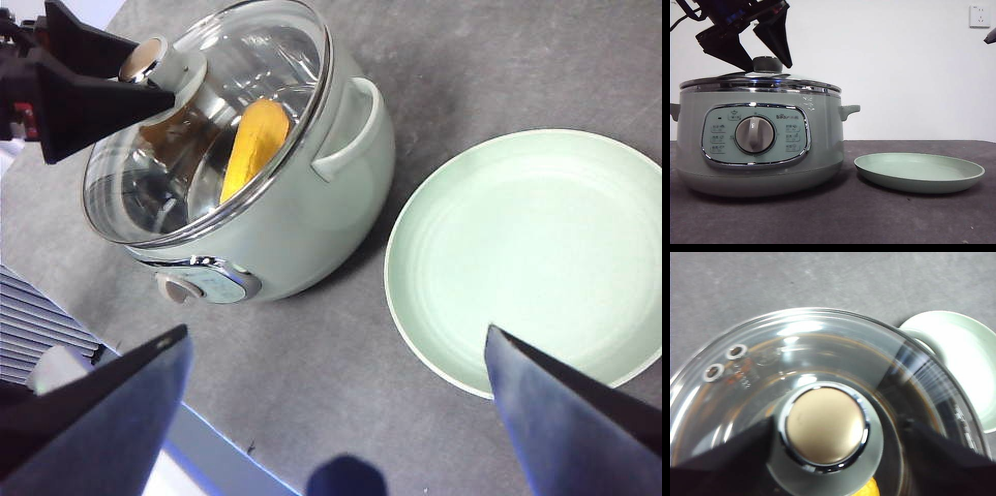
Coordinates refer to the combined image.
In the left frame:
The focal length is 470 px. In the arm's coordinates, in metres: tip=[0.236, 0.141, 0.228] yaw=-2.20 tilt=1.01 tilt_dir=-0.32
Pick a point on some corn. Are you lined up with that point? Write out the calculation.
Corn: pixel (256, 145)
Where the gripper would land if lowered vertically: (480, 455)
Gap right in the image ≈ -0.139 m
Gap up in the image ≈ 0.243 m
Image right, in the arm's axes = (cos(yaw), sin(yaw)) = (cos(-2.20), sin(-2.20)) = (-0.589, -0.808)
Image up, in the arm's axes = (-sin(yaw), cos(yaw)) = (0.808, -0.589)
Move = gap right · image right + gap up · image up = -0.139 · (-0.589, -0.808) + 0.243 · (0.808, -0.589) = (0.278, -0.031) m
New position = tip + move = (0.236, 0.141) + (0.278, -0.031) = (0.514, 0.110) m
Length of the move = √(0.278² + (-0.031)²) = 0.280 m
Lined up (within 0.02 m)? 0.280 ≥ 0.02, so no
